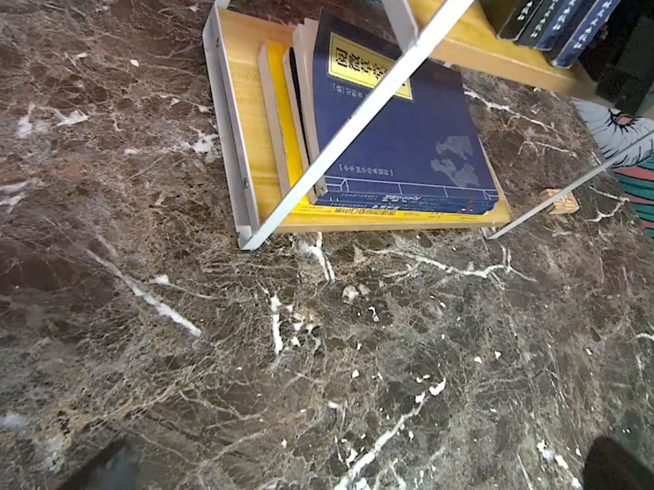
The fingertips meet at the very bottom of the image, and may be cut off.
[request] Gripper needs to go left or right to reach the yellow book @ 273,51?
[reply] left
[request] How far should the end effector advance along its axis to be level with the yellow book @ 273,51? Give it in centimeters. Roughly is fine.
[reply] 33
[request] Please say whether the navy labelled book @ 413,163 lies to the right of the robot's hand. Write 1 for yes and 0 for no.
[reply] 1
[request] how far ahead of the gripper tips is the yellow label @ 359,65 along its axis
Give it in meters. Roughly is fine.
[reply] 0.31
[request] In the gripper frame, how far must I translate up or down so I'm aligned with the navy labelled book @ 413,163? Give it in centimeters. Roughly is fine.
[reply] down by 5
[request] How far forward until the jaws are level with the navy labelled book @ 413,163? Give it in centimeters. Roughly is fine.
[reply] 28
